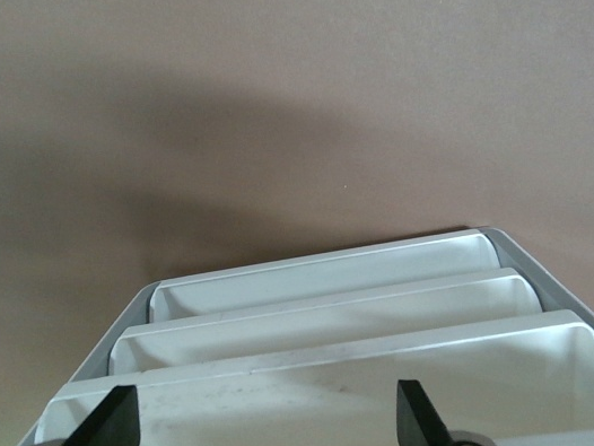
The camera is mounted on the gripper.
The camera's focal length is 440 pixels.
1. I want to know how far the spot at pixel x=363, y=378 is from the camera. Answer in inches.
7.7
2. camera to the spot at pixel x=408, y=129 distance pls
Answer in inches.
12.1
3. Report the depth value at the spot at pixel x=534, y=5. Answer in inches.
10.8
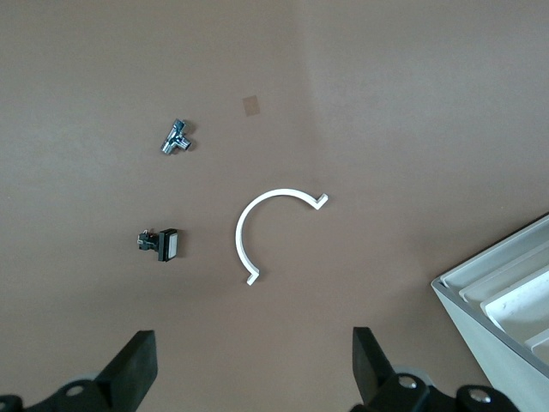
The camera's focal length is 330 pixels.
4. I want to know how far the spot at pixel x=163, y=64 is from the camera. Answer in inches.
20.8
5. camera to the spot at pixel x=148, y=224 distance pls
Answer in inches.
22.3
6. Report the depth value at the spot at pixel x=193, y=244. Answer in inches.
22.4
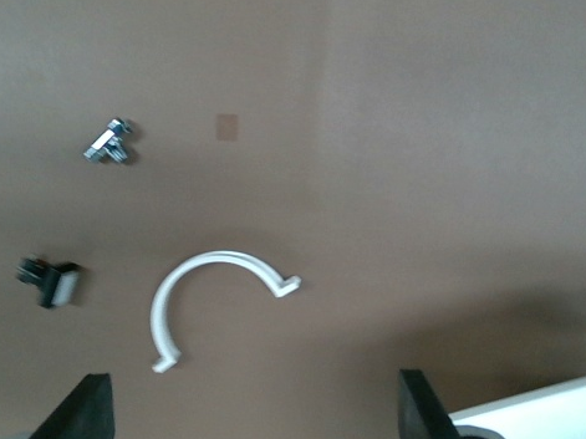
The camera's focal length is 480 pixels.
7. I want to know how far the spot at pixel x=35, y=5 is from the camera. Answer in inches.
20.3
8. camera to the spot at pixel x=321, y=360 distance pls
Answer in inches.
23.0
9. Report the depth value at the spot at pixel x=144, y=61. Answer in inches.
20.6
